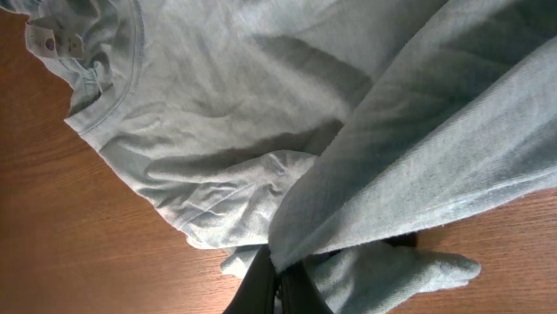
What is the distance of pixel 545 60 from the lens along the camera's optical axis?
12.0 cm

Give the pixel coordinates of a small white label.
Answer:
[51, 44]

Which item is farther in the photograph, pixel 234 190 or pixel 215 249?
pixel 215 249

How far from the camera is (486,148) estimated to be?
0.442 feet

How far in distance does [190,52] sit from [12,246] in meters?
0.373

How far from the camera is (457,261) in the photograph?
0.163 metres

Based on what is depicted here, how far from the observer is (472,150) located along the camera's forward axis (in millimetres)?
136

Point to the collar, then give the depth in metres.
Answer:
(116, 85), 0.215 metres

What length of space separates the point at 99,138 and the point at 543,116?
286mm

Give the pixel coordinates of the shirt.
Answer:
(414, 148)

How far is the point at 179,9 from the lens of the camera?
0.177 meters

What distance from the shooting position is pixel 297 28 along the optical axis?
157mm

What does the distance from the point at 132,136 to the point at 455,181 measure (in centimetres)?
22.0

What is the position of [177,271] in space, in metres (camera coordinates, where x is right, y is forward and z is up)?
(-0.093, 0.264, -0.105)

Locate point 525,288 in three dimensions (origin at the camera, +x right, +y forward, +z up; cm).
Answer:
(14.1, 16.1, -7.5)

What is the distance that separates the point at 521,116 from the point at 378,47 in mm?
72

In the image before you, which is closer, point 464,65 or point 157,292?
point 464,65

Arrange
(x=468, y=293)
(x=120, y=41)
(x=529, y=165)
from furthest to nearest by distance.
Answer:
1. (x=120, y=41)
2. (x=468, y=293)
3. (x=529, y=165)

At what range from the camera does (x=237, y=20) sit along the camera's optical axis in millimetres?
167

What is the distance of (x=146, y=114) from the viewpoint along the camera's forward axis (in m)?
0.214
